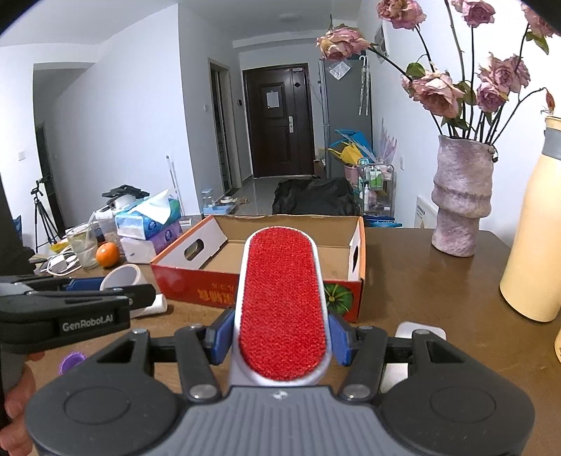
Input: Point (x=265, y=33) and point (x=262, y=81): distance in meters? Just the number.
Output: 0.96
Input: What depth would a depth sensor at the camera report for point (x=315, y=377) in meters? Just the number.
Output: 0.11
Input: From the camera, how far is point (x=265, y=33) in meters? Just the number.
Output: 3.26
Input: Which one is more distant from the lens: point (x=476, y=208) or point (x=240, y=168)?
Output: point (x=240, y=168)
